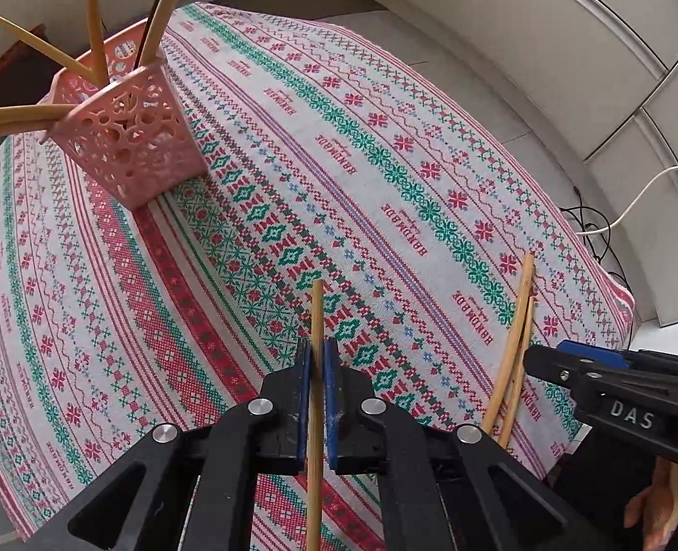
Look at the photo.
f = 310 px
Which one is closer up, the spot at pixel 188,50 or the spot at pixel 303,370?
the spot at pixel 303,370
Which has the larger depth value, the spot at pixel 205,109 or the spot at pixel 441,370?
the spot at pixel 205,109
need distance the spot at pixel 553,240 to the spot at pixel 205,109
approx. 30.0 centimetres
Which of the spot at pixel 553,240 and the spot at pixel 189,458 is at the front, depth-wise?
the spot at pixel 189,458
The spot at pixel 303,370 is how far from the spot at pixel 188,50?
approx. 33.5 centimetres
